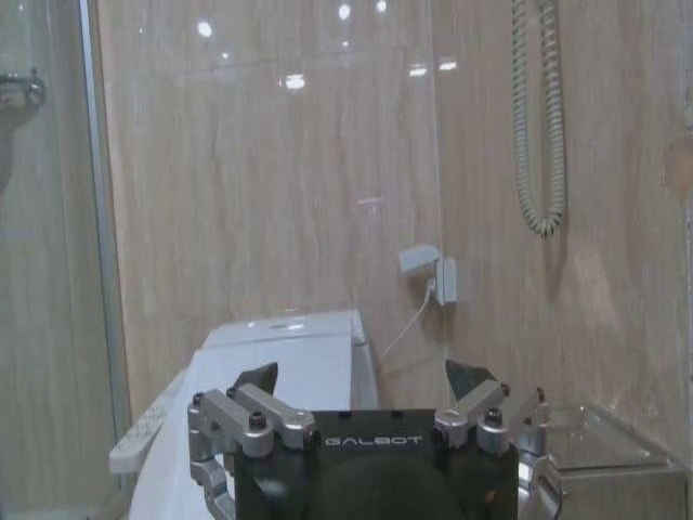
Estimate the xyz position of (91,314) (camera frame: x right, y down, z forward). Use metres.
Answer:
(-0.750, 0.104, 0.997)

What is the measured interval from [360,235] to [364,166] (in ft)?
0.49

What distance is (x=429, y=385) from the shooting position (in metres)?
1.04

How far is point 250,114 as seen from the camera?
1.02 meters

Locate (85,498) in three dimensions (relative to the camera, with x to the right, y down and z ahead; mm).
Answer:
(-776, 504, 1005)

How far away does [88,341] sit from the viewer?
0.99m

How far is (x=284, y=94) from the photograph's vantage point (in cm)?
101.7

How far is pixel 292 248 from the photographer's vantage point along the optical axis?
1033 millimetres

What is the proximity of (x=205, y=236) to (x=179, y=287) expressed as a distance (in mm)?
137

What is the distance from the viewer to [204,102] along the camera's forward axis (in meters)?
1.02

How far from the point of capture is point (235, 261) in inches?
40.77

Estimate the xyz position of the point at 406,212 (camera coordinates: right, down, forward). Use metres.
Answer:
(0.154, -0.115, 1.017)

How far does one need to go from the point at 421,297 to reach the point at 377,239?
0.591ft

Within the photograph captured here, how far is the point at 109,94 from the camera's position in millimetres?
1020

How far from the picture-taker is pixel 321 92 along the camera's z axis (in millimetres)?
1017

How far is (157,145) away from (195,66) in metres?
0.21

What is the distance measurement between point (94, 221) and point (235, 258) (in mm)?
406

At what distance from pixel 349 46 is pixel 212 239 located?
1.894 ft
